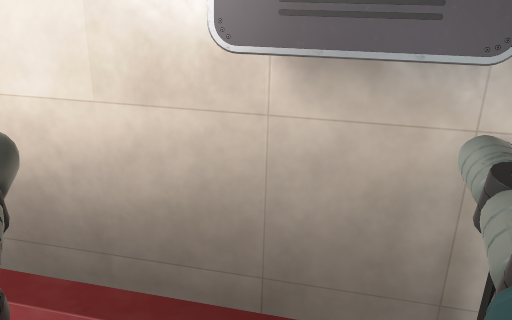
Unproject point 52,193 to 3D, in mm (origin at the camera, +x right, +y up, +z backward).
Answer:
(-641, -106, -1333)

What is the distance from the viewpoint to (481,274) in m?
1.109

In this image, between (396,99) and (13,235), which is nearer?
(396,99)

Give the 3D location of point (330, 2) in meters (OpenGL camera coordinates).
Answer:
(0.125, 0.265, -0.712)

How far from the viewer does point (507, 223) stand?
14.7 cm

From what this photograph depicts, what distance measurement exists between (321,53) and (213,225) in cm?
66.9

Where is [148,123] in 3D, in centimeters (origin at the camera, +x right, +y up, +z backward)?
(-29.9, 10.2, -117.7)

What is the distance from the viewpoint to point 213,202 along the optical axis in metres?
1.215

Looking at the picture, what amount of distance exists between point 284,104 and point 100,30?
525 mm

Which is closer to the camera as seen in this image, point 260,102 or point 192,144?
point 260,102

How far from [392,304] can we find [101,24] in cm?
110.4

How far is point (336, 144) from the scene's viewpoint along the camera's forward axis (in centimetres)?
107.9

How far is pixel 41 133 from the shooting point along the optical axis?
49.89 inches

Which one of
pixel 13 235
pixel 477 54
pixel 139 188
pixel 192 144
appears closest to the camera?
pixel 477 54

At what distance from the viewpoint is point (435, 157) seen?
1035 millimetres

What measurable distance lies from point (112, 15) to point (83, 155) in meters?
0.421

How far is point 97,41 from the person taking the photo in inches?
44.47

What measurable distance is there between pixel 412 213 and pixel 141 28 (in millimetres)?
848

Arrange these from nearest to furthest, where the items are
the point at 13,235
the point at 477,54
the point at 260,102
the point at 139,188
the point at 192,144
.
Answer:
1. the point at 477,54
2. the point at 260,102
3. the point at 192,144
4. the point at 139,188
5. the point at 13,235

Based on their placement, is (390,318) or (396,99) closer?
(396,99)

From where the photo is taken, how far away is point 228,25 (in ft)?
2.506

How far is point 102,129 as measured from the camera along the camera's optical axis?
1216 mm

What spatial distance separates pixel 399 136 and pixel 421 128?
0.053 metres
